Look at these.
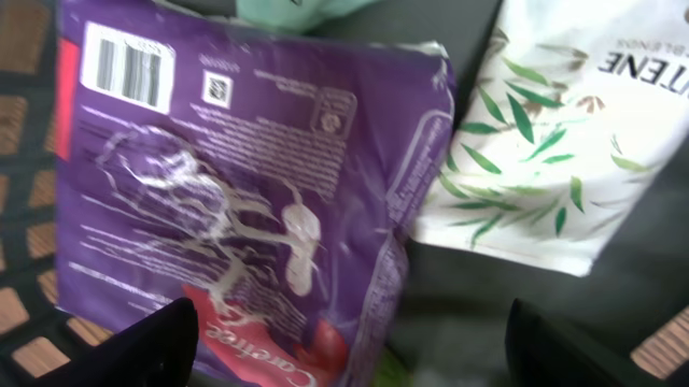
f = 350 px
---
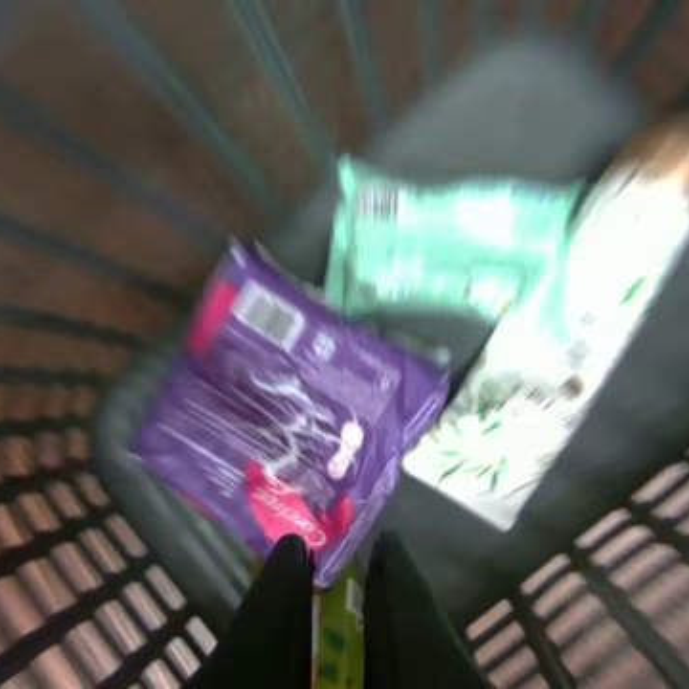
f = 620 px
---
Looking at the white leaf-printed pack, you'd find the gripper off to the left in this shot.
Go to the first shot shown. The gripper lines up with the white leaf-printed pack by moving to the right.
